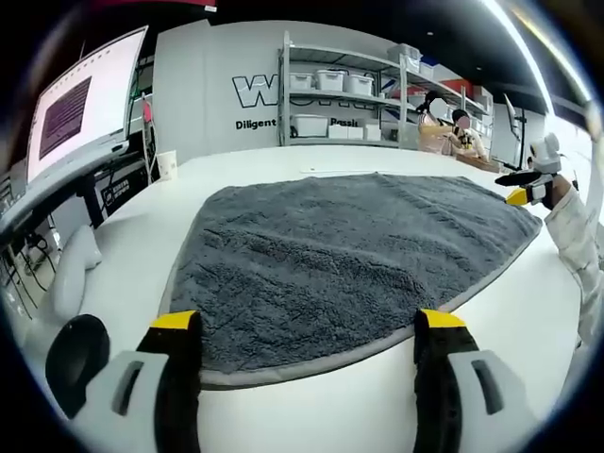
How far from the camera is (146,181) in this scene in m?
1.868

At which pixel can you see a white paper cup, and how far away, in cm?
(167, 165), 47.1 cm

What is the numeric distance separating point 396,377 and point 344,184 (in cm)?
31.6

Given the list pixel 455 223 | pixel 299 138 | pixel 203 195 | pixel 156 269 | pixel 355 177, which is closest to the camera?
pixel 156 269

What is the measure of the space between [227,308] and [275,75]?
2853 mm

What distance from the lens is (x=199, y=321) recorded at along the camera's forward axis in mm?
100

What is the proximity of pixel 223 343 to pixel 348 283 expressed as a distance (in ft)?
0.325

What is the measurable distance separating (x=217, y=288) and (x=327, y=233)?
0.121m

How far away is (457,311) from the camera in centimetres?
10.7

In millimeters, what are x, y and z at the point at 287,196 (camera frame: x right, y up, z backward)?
(-27, 44, -295)

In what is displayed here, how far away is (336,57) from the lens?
5.858 ft

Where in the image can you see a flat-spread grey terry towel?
[349,264]

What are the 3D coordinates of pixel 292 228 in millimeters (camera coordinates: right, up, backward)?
(-15, -2, -216)

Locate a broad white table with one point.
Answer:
[123, 256]

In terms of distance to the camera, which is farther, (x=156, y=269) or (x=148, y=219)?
(x=148, y=219)

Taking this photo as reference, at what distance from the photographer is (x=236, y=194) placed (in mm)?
310

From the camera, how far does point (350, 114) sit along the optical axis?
2.564 m

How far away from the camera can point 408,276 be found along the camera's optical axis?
0.487 ft

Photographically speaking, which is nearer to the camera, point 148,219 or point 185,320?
point 185,320

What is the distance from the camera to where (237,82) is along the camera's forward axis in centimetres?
197.7
